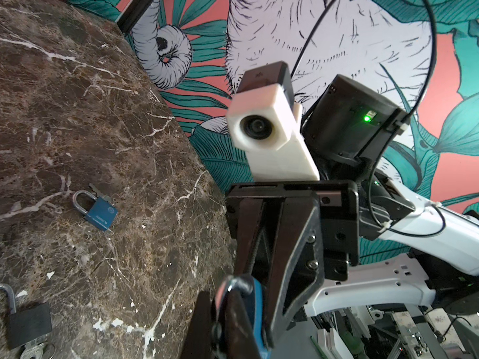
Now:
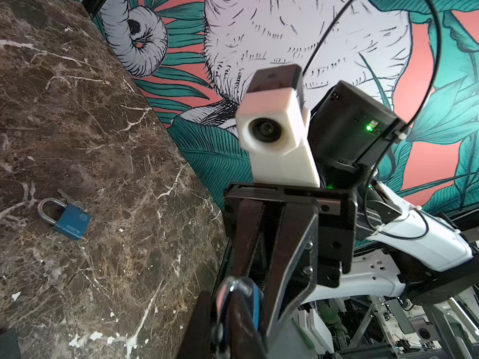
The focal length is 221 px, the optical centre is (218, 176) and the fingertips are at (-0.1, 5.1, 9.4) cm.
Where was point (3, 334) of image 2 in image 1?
[39, 306]
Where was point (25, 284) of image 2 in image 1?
[58, 265]
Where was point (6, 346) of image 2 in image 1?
[40, 317]
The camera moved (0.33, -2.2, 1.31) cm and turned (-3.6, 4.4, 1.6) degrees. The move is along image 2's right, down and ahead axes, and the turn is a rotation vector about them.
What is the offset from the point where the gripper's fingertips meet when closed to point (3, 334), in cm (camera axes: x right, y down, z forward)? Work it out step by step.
Match in image 1: (39, 306)
Lens distortion: small
Corrected for the turn = (39, 306) rotated by (3.6, -4.4, -1.6) degrees = (20, 301)
Shift in y = 301 - 334 = -33 px
Pixels from centre = 301 - 176 = 125 px
Depth = (focal length · move down - pixels from centre · move ahead) / shift = (221 · (-2.2) - 125 · 1.31) / (-33) = (-486.2 - 163.75) / (-33) = -649.95 / (-33) = 19.7 cm
Right of the camera ≈ -19.1 cm
Down from the camera ≈ 13.2 cm
From the fingertips = (right, down, depth) - fingertips = (-19.1, 13.2, 19.7) - (-0.1, 5.1, 9.4) = (-19.0, 8.1, 10.3) cm
Would closing now pinch that exact spot? no
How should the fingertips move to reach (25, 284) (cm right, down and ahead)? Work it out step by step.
Match in image 1: (58, 265)
Lens distortion: small
Corrected for the turn = (58, 265) rotated by (3.6, -4.4, -1.6) degrees = (38, 259)
Shift in y = 259 - 284 = -25 px
Pixels from centre = 259 - 176 = 83 px
Depth = (focal length · move down - pixels from centre · move ahead) / shift = (221 · (-2.2) - 83 · 1.31) / (-25) = (-486.2 - 108.73) / (-25) = -594.93 / (-25) = 23.8 cm
Right of the camera ≈ -20.7 cm
Down from the camera ≈ 11.0 cm
From the fingertips = (right, down, depth) - fingertips = (-20.7, 11.0, 23.8) - (-0.1, 5.1, 9.4) = (-20.6, 5.9, 14.4) cm
Would closing now pinch that exact spot? no
